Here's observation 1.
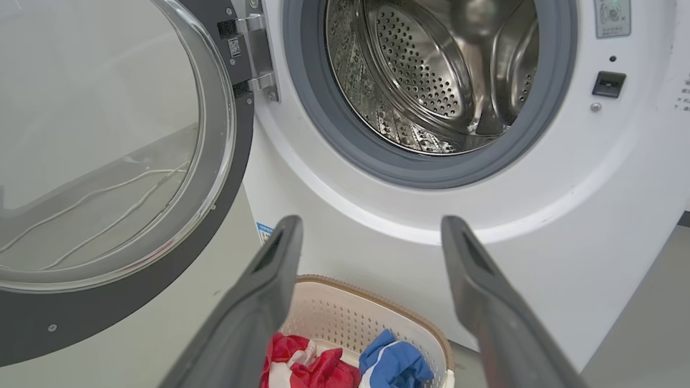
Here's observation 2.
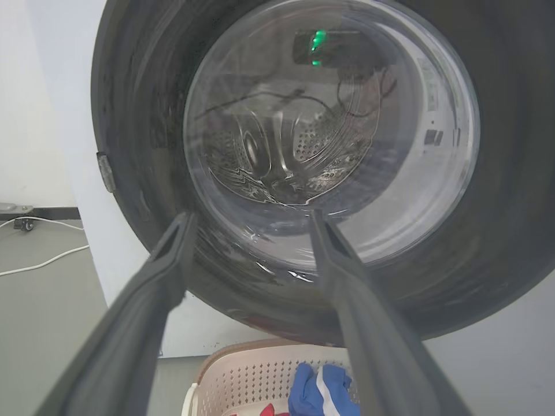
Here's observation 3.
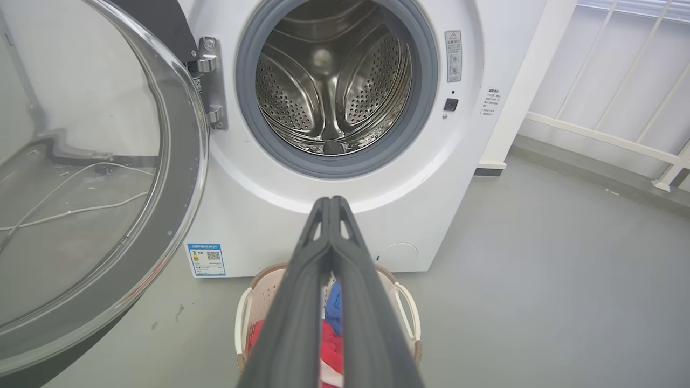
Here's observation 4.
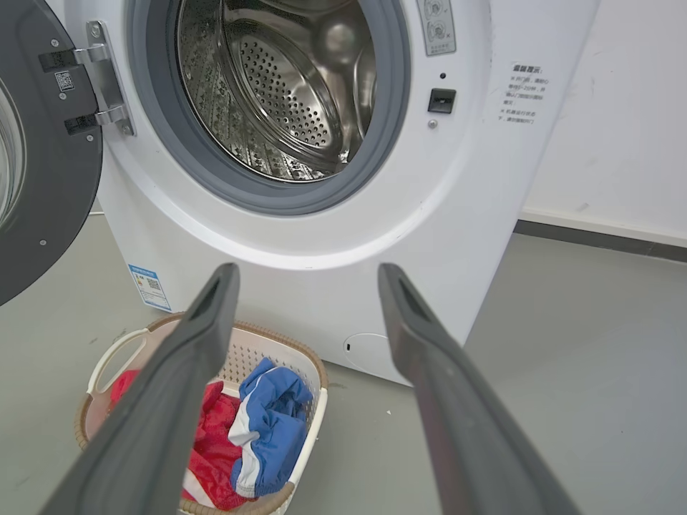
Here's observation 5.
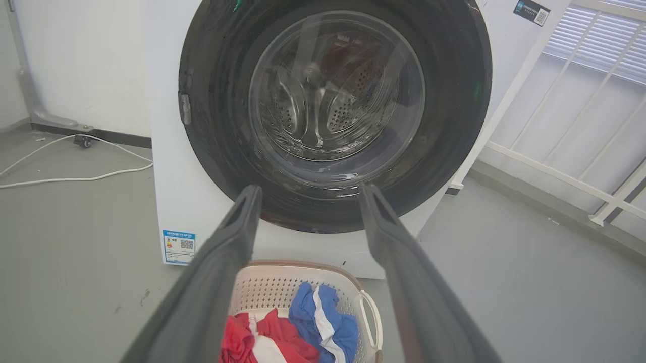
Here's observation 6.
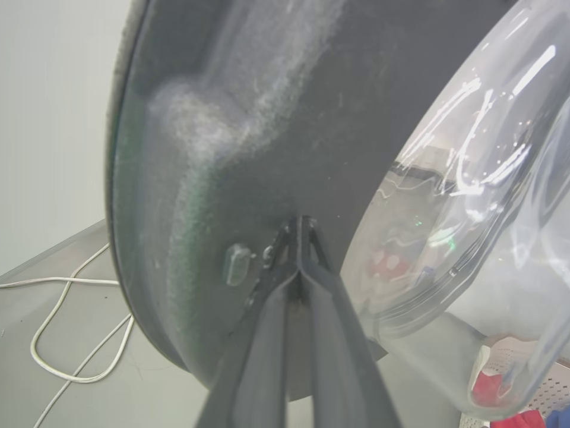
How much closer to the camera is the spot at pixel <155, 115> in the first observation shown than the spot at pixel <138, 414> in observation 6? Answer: 3.5 in
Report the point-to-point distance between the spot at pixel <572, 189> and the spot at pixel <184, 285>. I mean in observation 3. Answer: 67.3 in
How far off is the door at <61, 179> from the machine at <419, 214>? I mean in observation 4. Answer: 17.3 in
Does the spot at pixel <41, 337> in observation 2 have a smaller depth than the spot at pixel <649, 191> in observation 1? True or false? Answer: false
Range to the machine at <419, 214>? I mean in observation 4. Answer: 16.4 in
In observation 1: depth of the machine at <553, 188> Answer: 14.9 in
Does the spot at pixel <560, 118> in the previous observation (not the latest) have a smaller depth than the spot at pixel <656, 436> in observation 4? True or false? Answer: false
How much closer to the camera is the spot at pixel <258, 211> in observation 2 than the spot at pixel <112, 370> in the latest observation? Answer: 5.5 in
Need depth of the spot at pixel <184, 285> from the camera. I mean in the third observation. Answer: 25.1 in
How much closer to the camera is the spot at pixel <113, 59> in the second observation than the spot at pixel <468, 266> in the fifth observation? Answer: 25.0 in
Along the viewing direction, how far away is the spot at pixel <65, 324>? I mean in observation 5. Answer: 18.0 in
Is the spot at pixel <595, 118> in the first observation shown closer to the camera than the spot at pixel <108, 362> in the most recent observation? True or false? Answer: true
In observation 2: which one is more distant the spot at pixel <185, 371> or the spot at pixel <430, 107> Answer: the spot at pixel <185, 371>
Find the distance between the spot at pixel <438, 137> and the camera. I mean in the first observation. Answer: 30.2 in
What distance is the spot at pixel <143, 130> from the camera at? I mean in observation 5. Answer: 38.8 in
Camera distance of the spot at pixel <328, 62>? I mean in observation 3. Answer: 30.1 in
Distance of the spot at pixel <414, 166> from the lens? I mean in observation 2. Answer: 17.2 in
